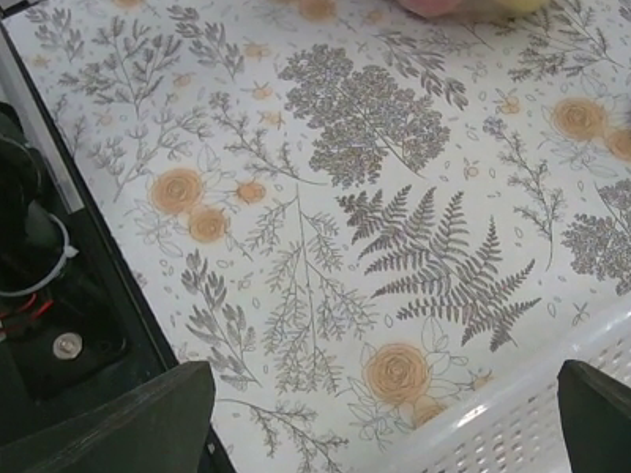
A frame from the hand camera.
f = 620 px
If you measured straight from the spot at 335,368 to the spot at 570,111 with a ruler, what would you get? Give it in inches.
10.3
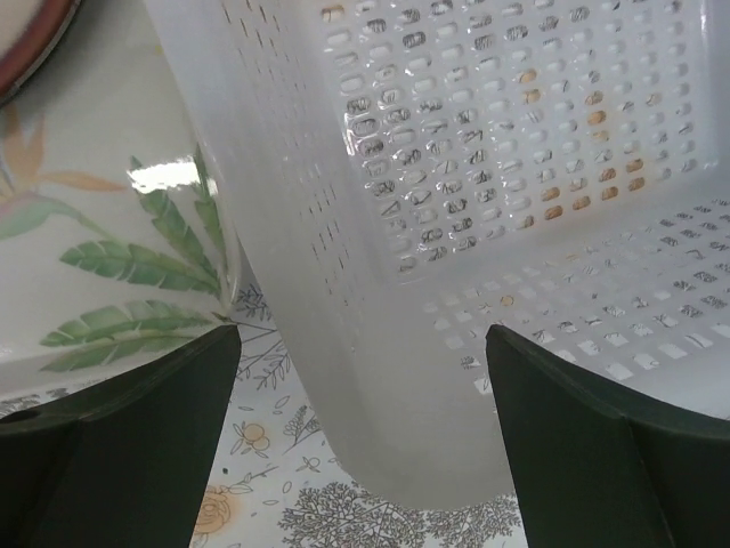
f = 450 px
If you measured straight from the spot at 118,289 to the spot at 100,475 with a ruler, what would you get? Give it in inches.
5.7
